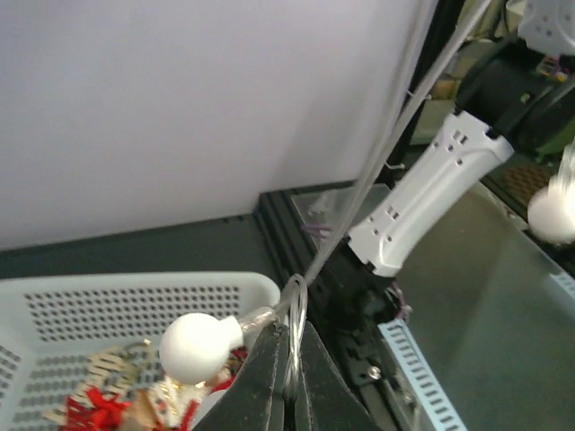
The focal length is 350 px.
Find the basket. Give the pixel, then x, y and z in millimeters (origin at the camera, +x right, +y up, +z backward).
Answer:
(136,310), at (-193, -117, -443)

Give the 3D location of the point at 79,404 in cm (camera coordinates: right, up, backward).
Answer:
(-24.3, -21.7, -40.4)

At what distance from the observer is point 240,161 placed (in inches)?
25.91

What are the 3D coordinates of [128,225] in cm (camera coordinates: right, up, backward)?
(-30.6, -1.5, -66.7)

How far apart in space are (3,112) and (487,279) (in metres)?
0.799

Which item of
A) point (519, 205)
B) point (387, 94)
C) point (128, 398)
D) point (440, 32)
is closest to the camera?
point (128, 398)

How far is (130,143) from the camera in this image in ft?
1.839

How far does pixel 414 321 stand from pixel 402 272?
9.7cm

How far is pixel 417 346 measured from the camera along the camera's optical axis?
0.514m

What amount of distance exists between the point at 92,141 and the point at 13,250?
0.225m

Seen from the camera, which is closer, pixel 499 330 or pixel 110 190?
pixel 499 330

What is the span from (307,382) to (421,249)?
0.650 metres

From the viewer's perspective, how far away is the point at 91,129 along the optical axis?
0.525 m

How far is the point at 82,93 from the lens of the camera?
0.489 metres

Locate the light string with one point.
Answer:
(193, 345)

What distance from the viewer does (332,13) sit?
53.2 centimetres

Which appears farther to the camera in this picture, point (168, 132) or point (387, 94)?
point (387, 94)

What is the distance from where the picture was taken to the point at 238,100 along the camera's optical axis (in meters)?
0.575

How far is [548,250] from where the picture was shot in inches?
27.23
